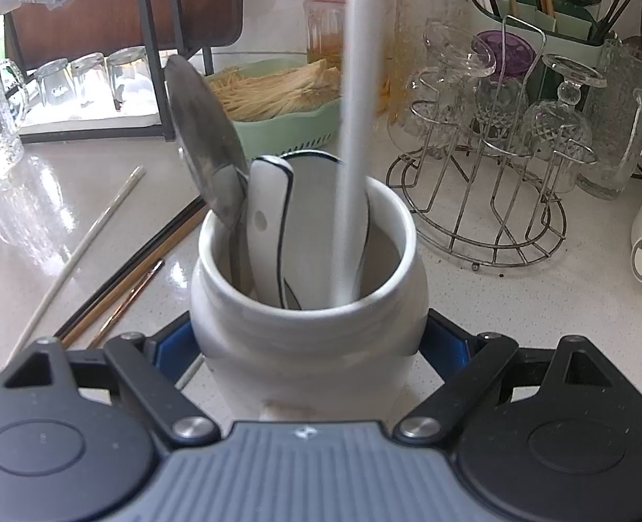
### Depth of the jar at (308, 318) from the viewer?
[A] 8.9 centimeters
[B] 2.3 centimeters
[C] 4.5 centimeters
[A] 8.9 centimeters

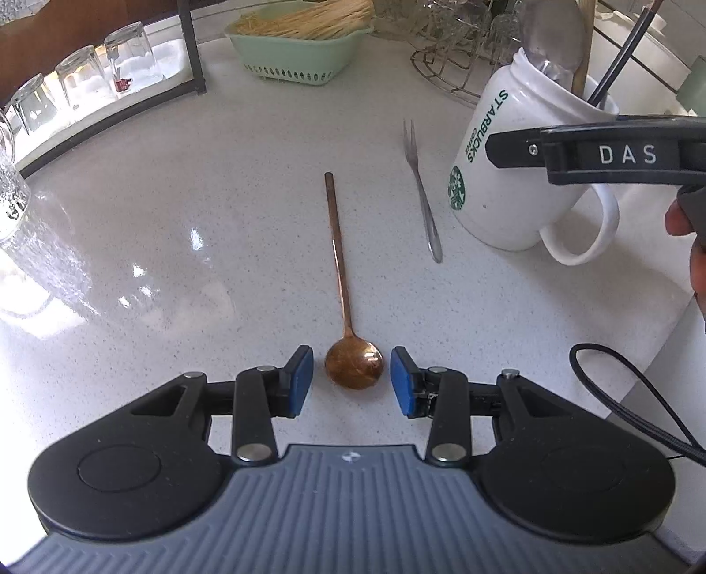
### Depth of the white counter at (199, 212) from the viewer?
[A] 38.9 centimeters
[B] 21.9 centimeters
[B] 21.9 centimeters

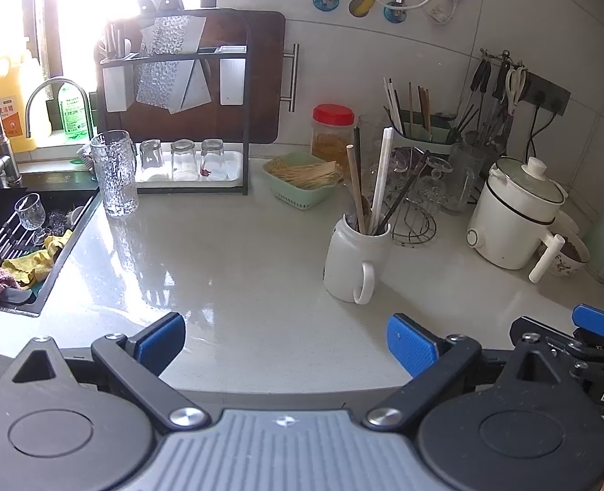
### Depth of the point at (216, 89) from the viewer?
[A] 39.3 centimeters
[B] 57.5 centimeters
[B] 57.5 centimeters

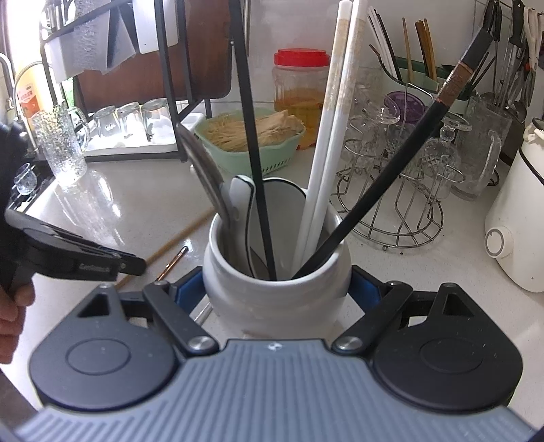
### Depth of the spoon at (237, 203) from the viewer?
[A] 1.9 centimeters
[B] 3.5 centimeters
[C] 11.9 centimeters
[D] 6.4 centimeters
[C] 11.9 centimeters

